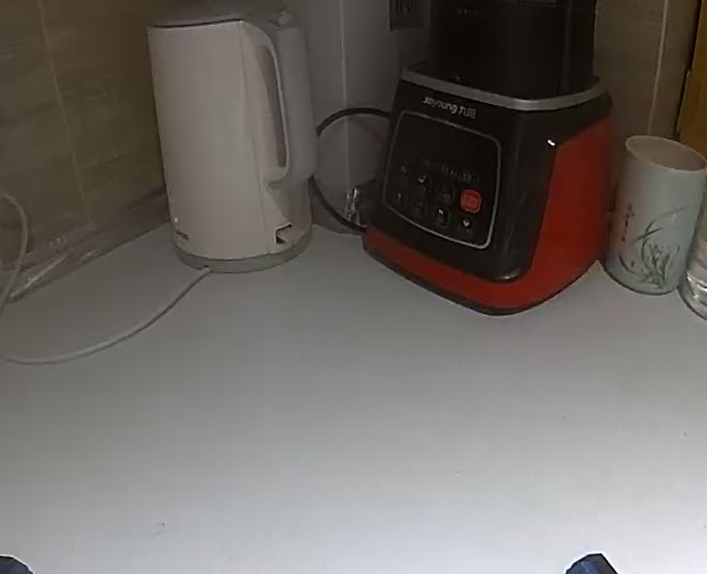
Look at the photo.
From the lens, the spot at x=494, y=149 is about 503 mm away.
Along the camera's viewing axis, the spot at x=657, y=546 is 354 mm out.
The photo places the spot at x=170, y=45 at a depth of 521 mm.
The depth at the spot at x=433, y=136 is 541 mm.
From where the picture was taken, the spot at x=373, y=42 is about 616 mm away.
